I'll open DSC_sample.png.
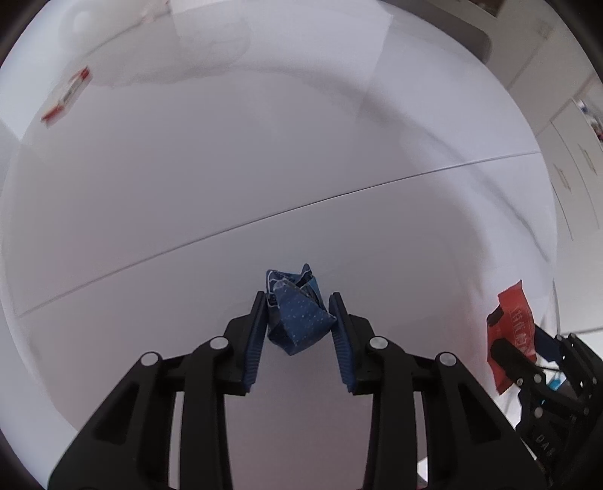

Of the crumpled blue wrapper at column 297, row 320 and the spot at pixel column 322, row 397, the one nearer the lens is the crumpled blue wrapper at column 297, row 320.
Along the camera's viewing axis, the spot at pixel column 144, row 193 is 16.9 centimetres out.
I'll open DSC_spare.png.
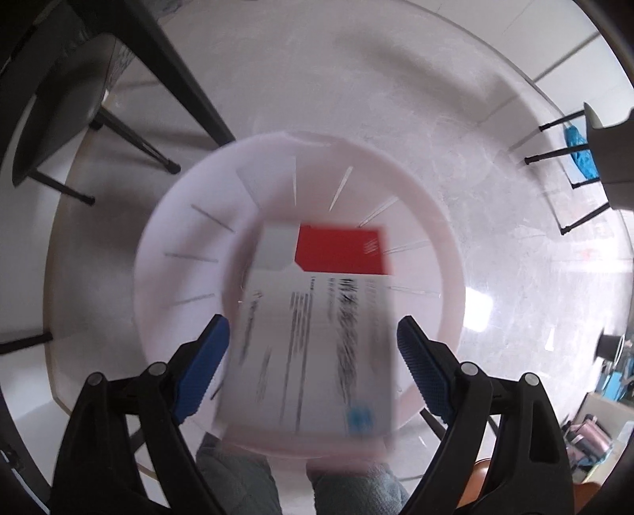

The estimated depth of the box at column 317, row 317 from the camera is 10.8 centimetres.
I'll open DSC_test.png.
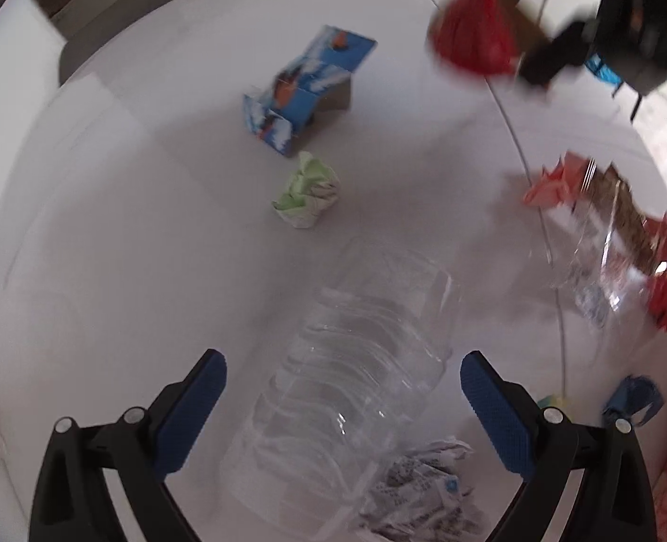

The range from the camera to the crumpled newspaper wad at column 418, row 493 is 11.8 centimetres.
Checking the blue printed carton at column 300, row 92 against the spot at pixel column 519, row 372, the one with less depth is the spot at pixel column 519, row 372.
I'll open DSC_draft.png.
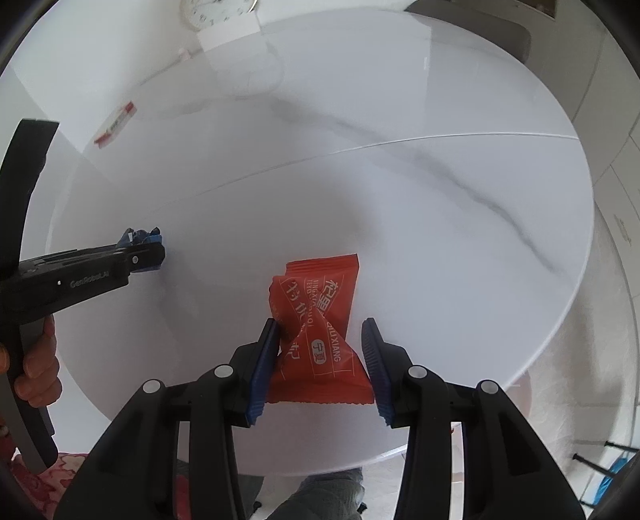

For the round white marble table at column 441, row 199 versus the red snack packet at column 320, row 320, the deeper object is the round white marble table.
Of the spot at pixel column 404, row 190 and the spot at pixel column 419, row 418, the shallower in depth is the spot at pixel column 419, row 418.
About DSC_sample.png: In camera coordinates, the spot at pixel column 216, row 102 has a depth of 20.1 centimetres.
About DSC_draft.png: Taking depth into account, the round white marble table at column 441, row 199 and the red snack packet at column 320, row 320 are 13.9 centimetres apart.
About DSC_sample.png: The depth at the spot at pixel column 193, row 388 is 5.5 centimetres.
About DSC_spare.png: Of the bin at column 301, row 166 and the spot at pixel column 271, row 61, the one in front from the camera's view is the bin at column 301, row 166.
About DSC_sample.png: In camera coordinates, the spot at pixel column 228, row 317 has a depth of 14.8 centimetres.
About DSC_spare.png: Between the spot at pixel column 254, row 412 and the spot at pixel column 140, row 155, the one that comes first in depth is the spot at pixel column 254, row 412.
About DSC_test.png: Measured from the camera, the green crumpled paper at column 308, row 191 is 14.4 centimetres away.
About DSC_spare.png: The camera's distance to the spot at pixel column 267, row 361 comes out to 10.1 centimetres.
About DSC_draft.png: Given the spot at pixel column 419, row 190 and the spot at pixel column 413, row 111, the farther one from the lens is the spot at pixel column 413, row 111.
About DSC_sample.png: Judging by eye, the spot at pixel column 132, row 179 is 17.2 centimetres from the camera.
